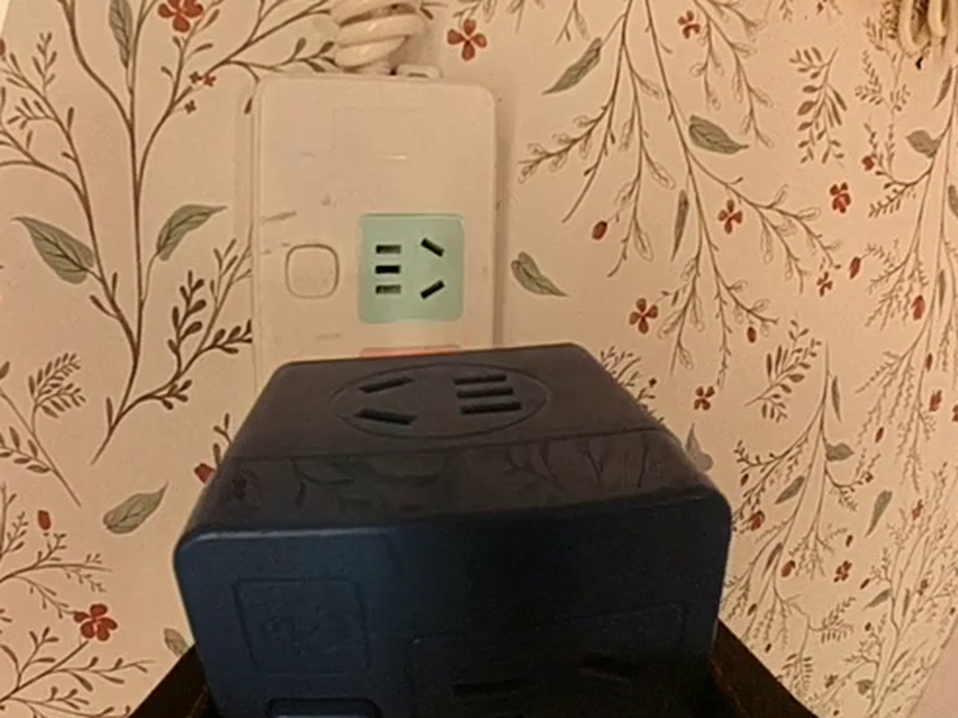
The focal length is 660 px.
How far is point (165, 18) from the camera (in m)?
0.200
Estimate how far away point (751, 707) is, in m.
0.060
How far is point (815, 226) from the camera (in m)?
0.296
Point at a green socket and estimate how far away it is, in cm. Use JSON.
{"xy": [412, 268], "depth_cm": 20.7}
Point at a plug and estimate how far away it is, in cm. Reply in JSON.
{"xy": [456, 546], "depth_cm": 6.1}
